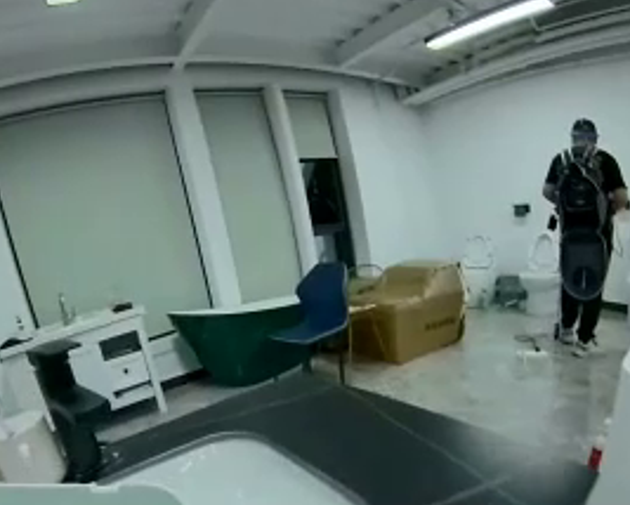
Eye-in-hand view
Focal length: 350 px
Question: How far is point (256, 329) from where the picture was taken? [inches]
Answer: 96.9

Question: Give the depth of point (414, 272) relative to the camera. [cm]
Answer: 304.4

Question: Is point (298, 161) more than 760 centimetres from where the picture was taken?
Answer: No.

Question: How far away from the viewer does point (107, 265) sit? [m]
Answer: 2.620

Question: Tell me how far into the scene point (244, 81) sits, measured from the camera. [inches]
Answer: 142.6

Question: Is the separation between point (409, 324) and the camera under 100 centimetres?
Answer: No.

